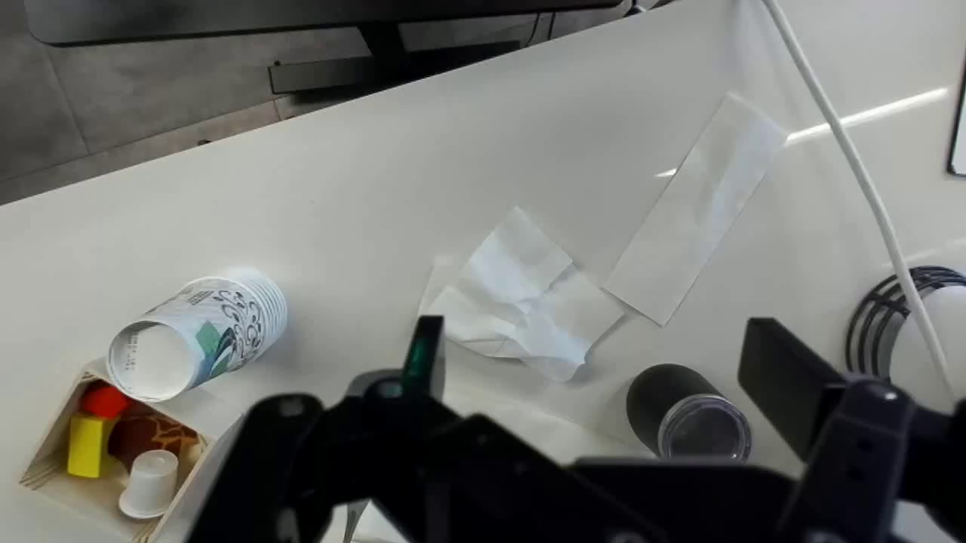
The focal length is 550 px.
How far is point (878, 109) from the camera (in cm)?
56.9
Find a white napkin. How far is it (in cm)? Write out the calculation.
Location: (524, 308)
Edges: (469, 260), (579, 365)
Apparent size = √((579 - 469)² + (365 - 260)²) = 152 px
Actual size ≈ 15.8 cm
Distance from the camera = focal length · actual size / apparent size = 550 · 15.8 / 152 = 57.2 cm
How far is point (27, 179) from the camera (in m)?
1.250
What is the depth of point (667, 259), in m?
0.580
